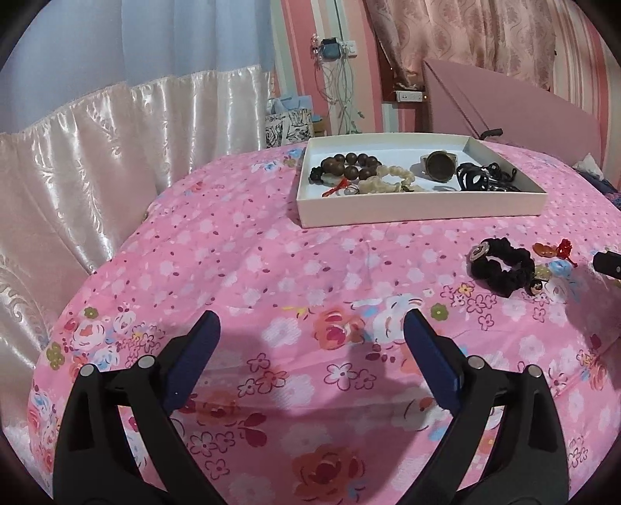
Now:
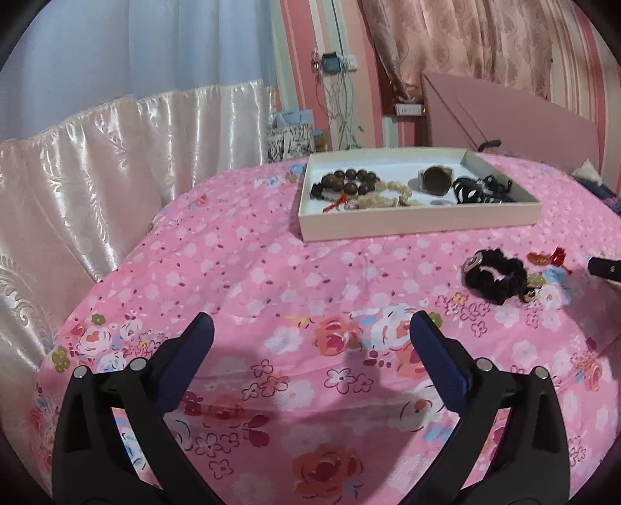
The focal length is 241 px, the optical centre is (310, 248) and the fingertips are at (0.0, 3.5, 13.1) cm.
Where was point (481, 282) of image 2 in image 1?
[488, 272]
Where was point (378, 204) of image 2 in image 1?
[380, 189]
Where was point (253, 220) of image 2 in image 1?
[250, 205]
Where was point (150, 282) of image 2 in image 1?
[144, 272]
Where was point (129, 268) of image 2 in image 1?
[122, 258]
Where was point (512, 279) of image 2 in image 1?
[520, 270]
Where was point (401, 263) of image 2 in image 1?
[404, 251]
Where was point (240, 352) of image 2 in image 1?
[235, 345]
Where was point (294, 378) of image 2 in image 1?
[292, 374]
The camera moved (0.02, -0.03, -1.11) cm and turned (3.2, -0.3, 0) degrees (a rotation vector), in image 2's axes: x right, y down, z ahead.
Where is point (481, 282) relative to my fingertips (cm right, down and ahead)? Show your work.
Match in image 1: (488, 272)
Lens distortion: too large to triangulate
Depth: about 16.2 cm
Right of the camera: about 14.3 cm
Down from the camera: about 2.8 cm
Offset = (right, down, depth) - fingertips = (14.3, 2.8, 16.2) - (0.0, 3.5, 13.1) = (14.3, -0.7, 3.1) cm
Is that point where the fingertips would close? no
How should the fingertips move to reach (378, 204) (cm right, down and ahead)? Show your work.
Match in image 1: (380, 189)
Lens distortion: small
With the camera's turn undone = (380, 189) rotated by (-3.2, 0.3, 0) degrees = (381, 203)
Parallax in x = 381 - 378 = 3 px, too small to triangulate
Depth: about 26.1 cm
Right of the camera: about 7.7 cm
Down from the camera: about -5.0 cm
Offset = (right, down, depth) - fingertips = (7.7, -5.0, 26.1) - (0.0, 3.5, 13.1) = (7.7, -8.5, 13.0) cm
Is that point where the fingertips would close? no
